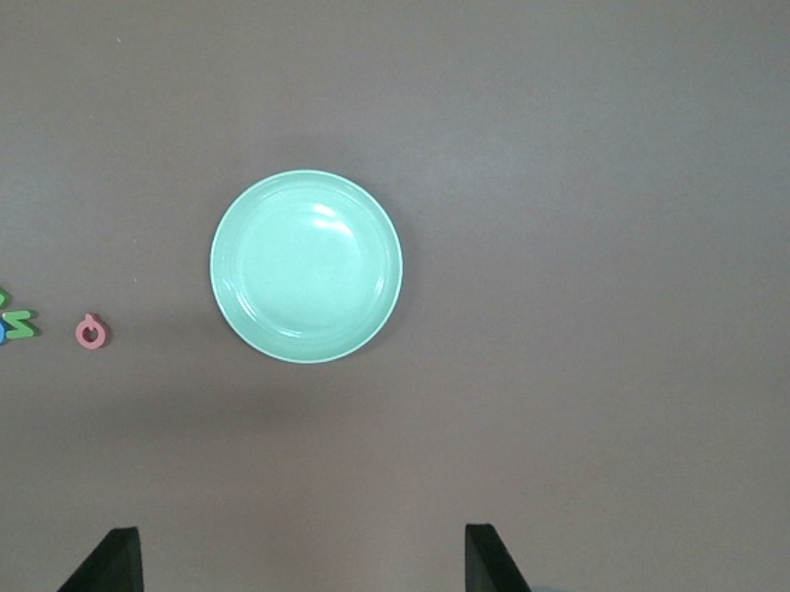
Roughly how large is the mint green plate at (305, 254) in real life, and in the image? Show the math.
Physical size: about 19.7 cm
Edge pixels: (210, 266), (402, 266)
Apparent size = 402 - 210 = 192 px
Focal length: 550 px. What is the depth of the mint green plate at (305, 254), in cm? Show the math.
Distance = focal length * physical size / apparent size = 550 * 19.7 / 192 = 56.4 cm
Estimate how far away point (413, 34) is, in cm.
54.5
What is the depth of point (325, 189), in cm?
56.7
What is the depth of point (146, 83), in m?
0.558
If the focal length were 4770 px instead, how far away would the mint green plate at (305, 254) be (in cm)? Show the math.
Distance = focal length * physical size / apparent size = 4770 * 19.7 / 192 = 489.4 cm
